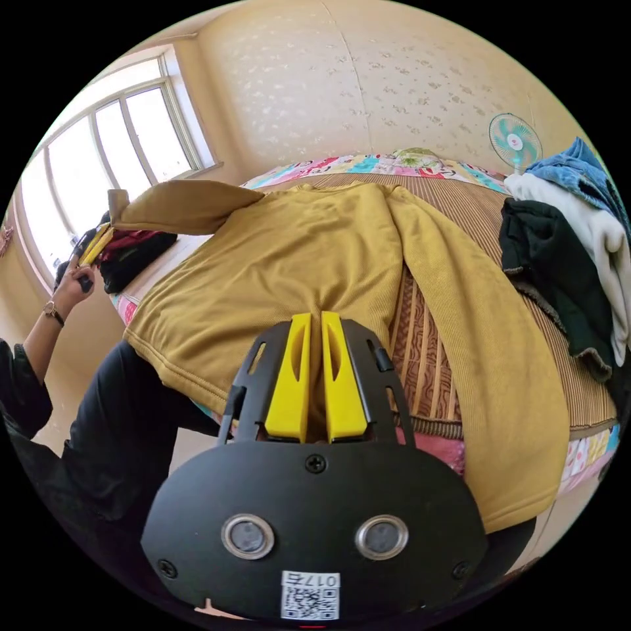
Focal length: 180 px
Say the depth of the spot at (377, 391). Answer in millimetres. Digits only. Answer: 72
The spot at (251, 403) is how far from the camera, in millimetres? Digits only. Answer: 67
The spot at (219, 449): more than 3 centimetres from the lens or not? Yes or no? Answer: yes
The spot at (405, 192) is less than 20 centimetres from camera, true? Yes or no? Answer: no
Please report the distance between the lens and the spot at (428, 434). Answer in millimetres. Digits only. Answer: 95
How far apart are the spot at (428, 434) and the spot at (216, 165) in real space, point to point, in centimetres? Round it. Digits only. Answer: 223
